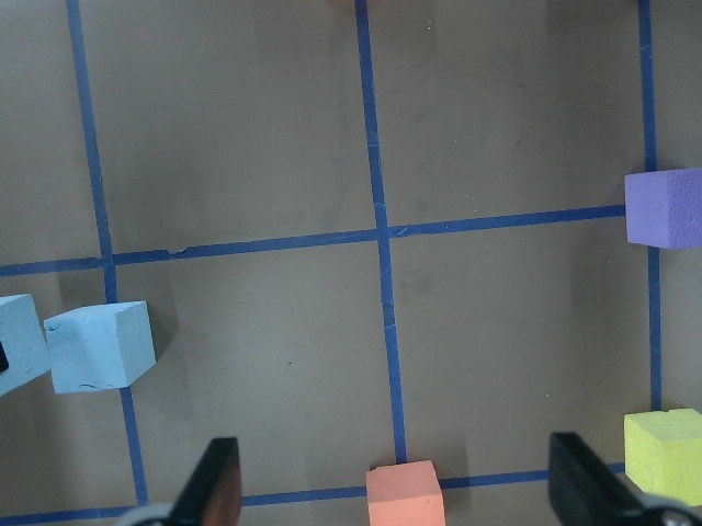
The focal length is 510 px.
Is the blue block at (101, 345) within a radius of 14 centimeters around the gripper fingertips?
No.
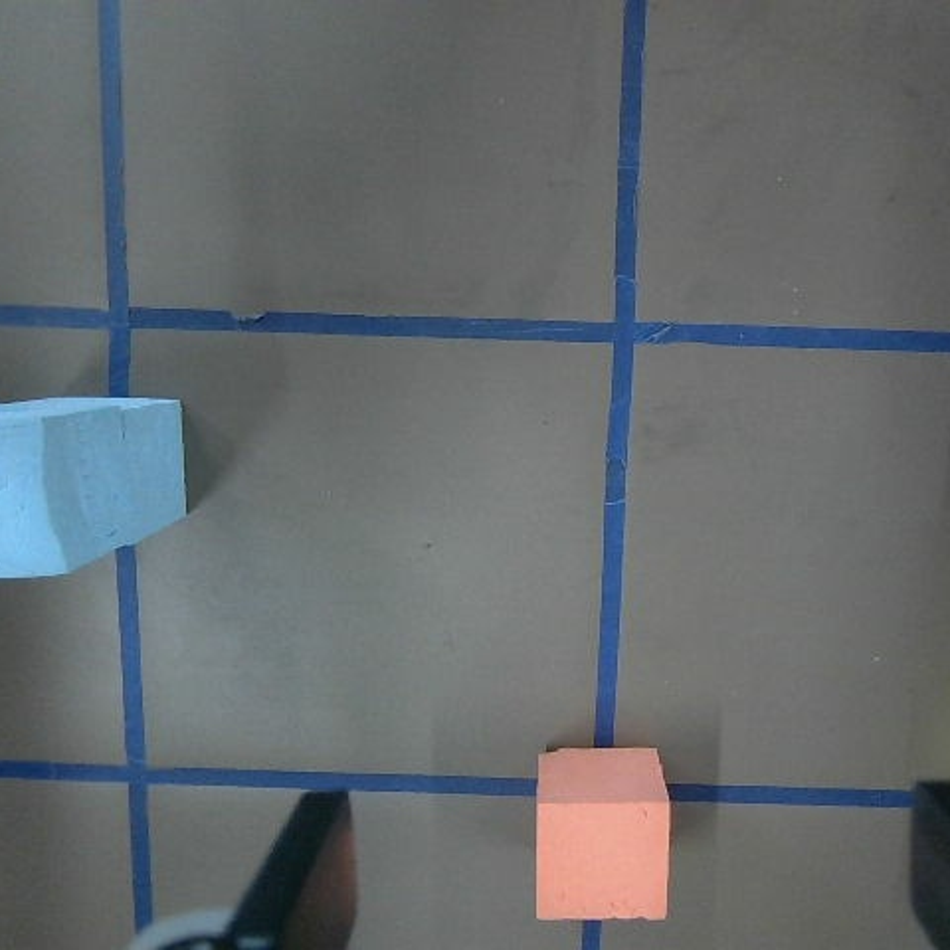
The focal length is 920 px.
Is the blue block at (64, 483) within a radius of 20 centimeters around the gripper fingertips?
No.
